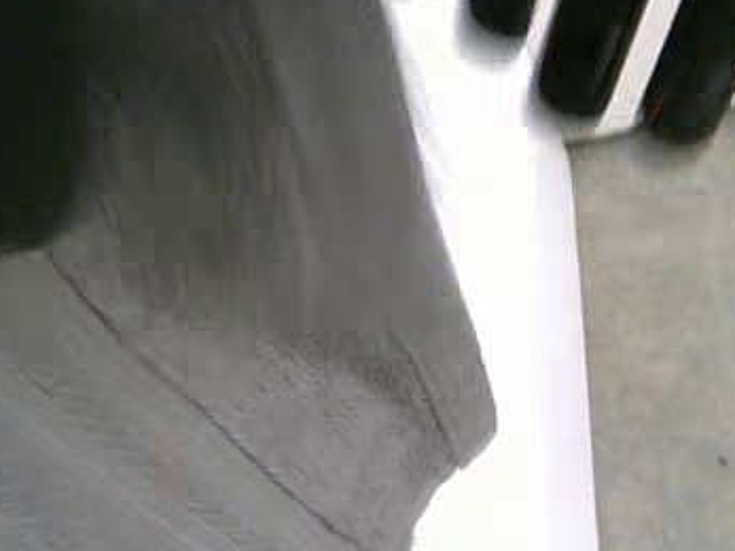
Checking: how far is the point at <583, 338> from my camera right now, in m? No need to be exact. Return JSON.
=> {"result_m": 0.75}
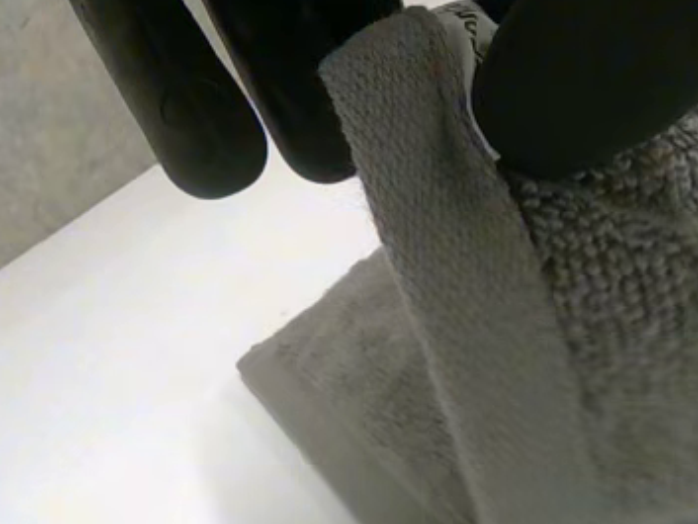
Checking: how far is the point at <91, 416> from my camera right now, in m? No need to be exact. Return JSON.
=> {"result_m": 0.39}
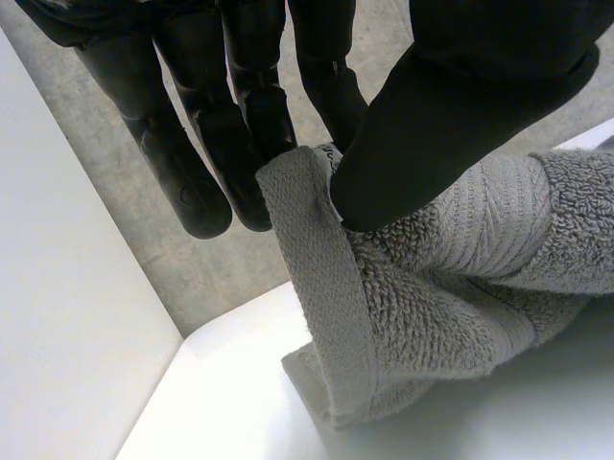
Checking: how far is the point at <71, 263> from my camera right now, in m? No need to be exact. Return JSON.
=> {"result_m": 0.44}
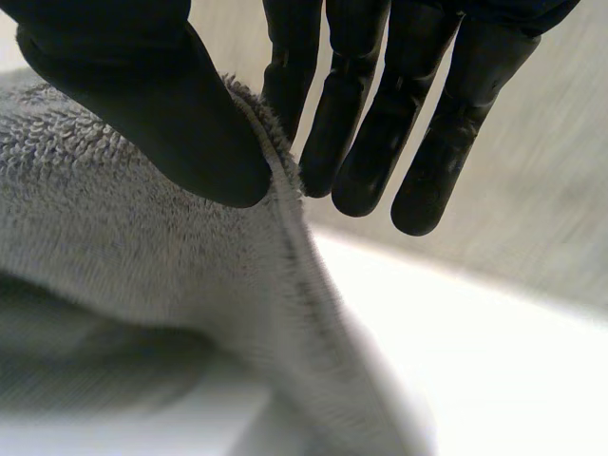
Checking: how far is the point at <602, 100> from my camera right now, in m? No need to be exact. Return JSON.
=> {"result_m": 0.48}
